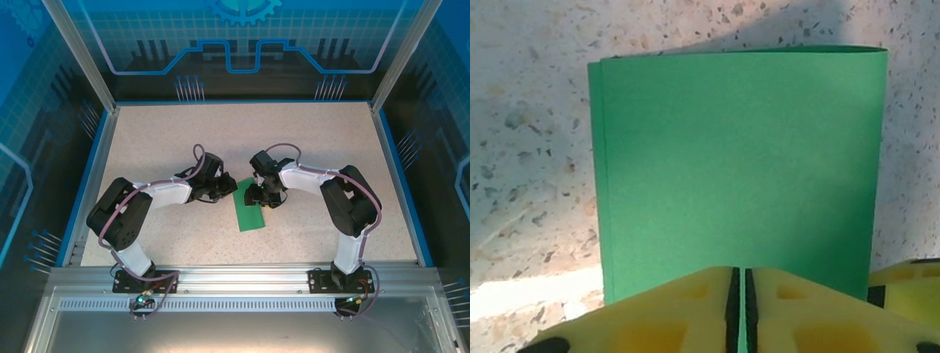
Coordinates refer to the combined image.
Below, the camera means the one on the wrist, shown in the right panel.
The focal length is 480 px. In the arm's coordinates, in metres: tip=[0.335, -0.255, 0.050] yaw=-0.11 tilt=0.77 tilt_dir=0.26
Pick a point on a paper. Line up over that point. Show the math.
Paper: pixel (737, 164)
Going straight down, the gripper lands at: (652, 230)
Offset right in the image ≈ 0.022 m
Offset up in the image ≈ 0.013 m
Image right, in the arm's axes = (cos(yaw), sin(yaw)) = (cos(-0.11), sin(-0.11)) = (0.994, -0.110)
Image up, in the arm's axes = (-sin(yaw), cos(yaw)) = (0.110, 0.994)
Move = offset right × image right + offset up × image up = 0.022 × (0.994, -0.110) + 0.013 × (0.110, 0.994) = (0.023, 0.011) m
New position = tip + move = (0.335, -0.255) + (0.023, 0.011) = (0.358, -0.244) m
Length of the move = √(0.023² + 0.011²) = 0.025 m
Lined up already (within 0.02 m)? 0.025 ≥ 0.02, so no
